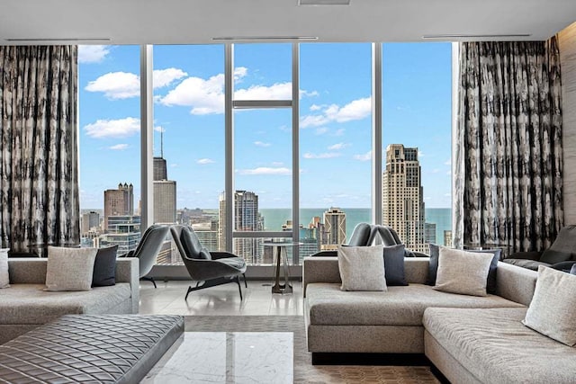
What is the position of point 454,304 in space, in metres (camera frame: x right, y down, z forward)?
(1.18, 0.80, 3.41)

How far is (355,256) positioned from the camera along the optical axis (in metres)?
3.99

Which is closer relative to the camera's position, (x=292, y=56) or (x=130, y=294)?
(x=130, y=294)

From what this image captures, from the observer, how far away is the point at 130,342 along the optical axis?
2359 millimetres

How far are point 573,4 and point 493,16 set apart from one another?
696mm

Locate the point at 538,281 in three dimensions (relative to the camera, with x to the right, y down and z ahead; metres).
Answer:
(1.52, 0.55, 2.91)

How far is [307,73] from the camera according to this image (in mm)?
6676

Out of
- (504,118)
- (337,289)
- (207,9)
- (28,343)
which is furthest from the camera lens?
(504,118)

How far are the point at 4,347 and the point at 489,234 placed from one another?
213 inches

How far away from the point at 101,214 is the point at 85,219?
0.21 m

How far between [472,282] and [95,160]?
526 centimetres

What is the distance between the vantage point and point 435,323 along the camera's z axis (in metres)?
3.02

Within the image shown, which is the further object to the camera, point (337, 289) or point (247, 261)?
point (247, 261)

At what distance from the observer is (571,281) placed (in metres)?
2.62

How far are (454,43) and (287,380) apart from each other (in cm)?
565

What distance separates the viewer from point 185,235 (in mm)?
5422

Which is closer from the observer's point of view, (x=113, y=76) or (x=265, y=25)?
(x=265, y=25)

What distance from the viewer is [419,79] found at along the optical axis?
6656 mm

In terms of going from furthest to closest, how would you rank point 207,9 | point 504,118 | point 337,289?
point 504,118 > point 207,9 > point 337,289

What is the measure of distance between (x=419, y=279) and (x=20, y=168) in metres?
5.11

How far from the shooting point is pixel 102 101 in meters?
6.76

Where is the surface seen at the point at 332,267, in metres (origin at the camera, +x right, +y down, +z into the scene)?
(0.39, 0.67, 4.23)

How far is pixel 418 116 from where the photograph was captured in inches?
261
